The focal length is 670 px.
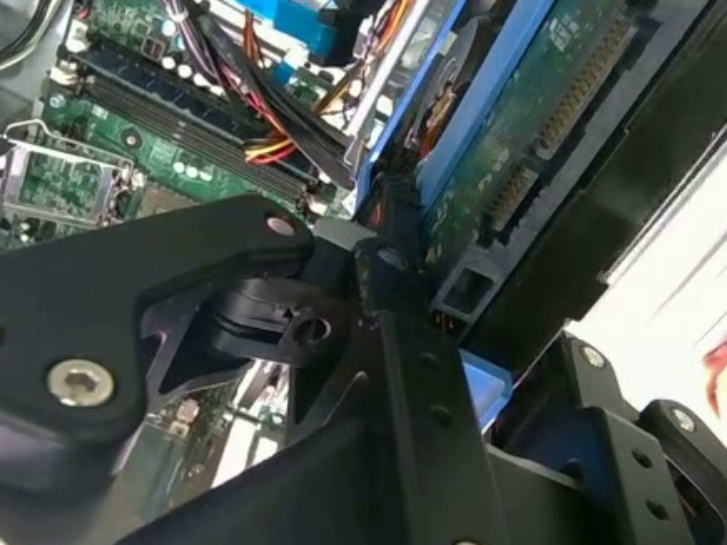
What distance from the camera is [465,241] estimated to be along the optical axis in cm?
11.4

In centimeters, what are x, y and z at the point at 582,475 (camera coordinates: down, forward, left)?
(2.9, 9.2, -3.1)

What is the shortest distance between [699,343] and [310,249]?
1.401 ft

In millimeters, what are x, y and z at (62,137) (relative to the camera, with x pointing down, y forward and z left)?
(-75, 382, 168)

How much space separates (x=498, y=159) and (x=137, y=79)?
0.286 meters

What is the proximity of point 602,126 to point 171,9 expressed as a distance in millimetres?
245

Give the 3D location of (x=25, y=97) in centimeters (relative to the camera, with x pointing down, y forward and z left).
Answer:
(-10.1, 39.6, 19.5)

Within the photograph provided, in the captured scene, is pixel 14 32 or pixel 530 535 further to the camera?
pixel 14 32

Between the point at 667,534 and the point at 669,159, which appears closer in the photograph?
the point at 667,534

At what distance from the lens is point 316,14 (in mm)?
181

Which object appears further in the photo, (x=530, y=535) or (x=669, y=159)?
(x=669, y=159)

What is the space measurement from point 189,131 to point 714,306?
0.358m

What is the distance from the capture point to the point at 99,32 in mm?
363

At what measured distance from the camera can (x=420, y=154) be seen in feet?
0.537

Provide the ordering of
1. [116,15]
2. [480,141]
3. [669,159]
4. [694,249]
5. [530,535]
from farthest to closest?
1. [694,249]
2. [116,15]
3. [480,141]
4. [669,159]
5. [530,535]

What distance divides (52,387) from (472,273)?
73mm

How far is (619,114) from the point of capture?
3.77 inches

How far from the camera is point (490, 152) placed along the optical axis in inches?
4.72

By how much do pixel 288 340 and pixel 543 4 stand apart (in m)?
0.074

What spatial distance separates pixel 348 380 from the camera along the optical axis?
0.097m

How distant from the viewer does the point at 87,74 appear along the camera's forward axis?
0.363 metres

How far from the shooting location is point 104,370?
7.0cm

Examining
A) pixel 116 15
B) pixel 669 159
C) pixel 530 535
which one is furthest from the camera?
pixel 116 15
